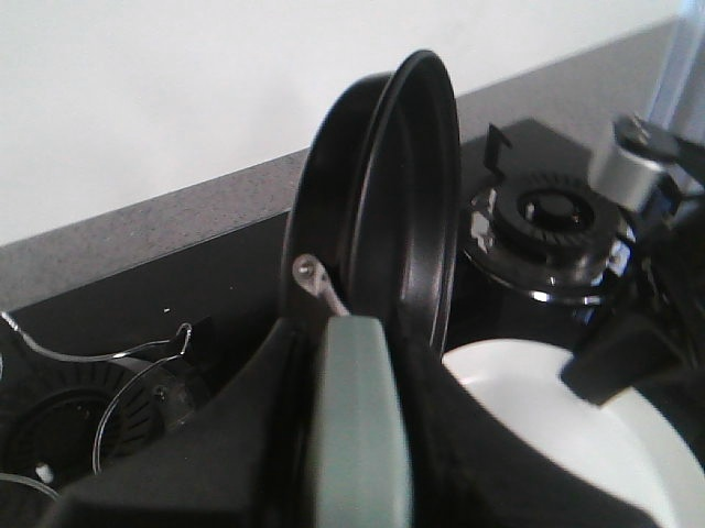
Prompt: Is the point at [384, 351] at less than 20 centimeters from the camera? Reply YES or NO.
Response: YES

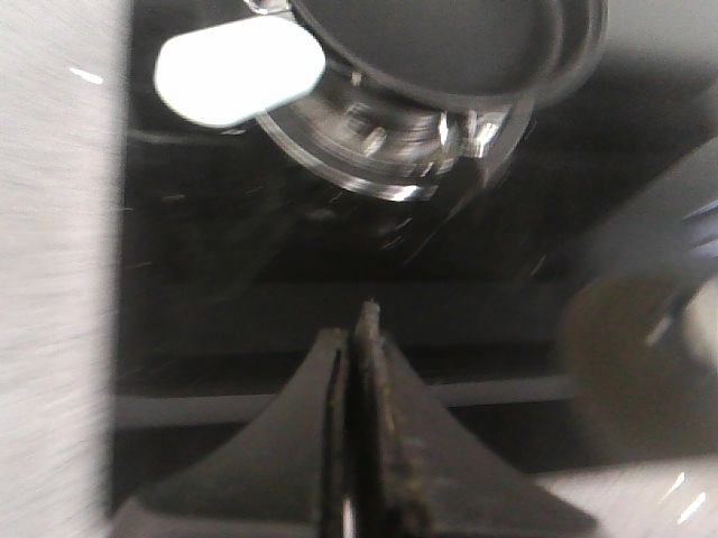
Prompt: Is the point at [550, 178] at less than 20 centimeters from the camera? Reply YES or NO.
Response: NO

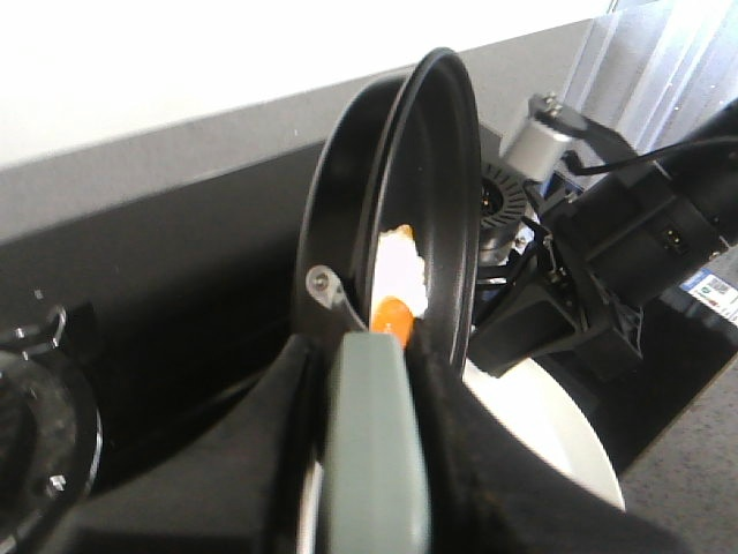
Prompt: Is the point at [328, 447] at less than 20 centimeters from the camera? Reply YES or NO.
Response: YES

